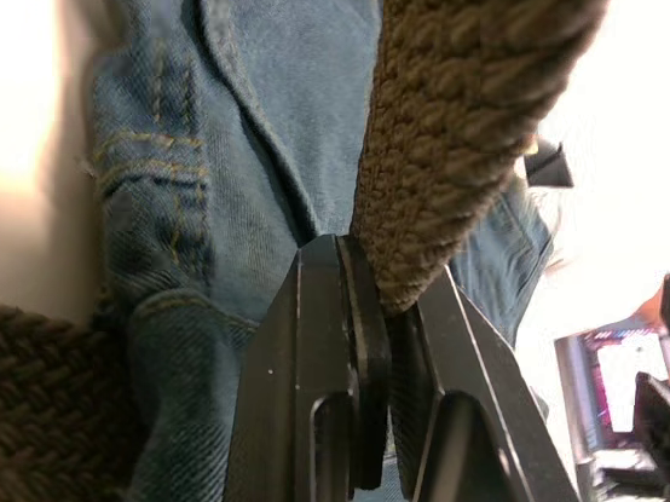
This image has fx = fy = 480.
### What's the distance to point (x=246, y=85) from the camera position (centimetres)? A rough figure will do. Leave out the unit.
14

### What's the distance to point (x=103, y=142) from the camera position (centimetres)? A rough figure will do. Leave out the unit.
10

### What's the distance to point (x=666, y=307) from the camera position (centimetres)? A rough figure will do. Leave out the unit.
24

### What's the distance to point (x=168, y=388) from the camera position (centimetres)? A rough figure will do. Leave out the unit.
9

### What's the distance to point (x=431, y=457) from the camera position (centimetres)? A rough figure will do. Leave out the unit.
6

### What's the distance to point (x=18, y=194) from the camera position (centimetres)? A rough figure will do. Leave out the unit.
9

